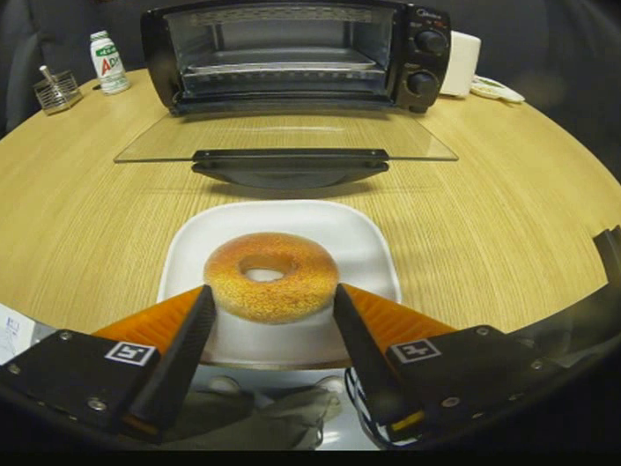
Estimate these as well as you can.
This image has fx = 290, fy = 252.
Q: With col = 1 - int(2 * x / width), which index would the small bottle at <108, 62> get, column 0 or column 1?
A: column 1
Q: Which direction, right or left as seen by the camera, moves the small bottle at <108, 62> horizontally farther from the doughnut?
A: left
Q: If depth keying removed only the more distant of the doughnut and the small bottle at <108, 62>, would the small bottle at <108, 62> stay in the picture?
A: no
